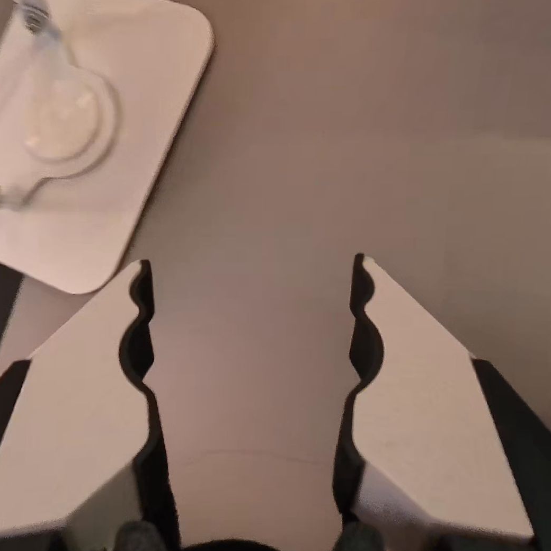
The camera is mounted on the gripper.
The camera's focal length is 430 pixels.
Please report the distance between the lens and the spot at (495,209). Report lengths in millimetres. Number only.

277

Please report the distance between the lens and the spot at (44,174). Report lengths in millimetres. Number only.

310

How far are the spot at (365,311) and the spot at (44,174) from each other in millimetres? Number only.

292

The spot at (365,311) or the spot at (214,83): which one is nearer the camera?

spot at (365,311)

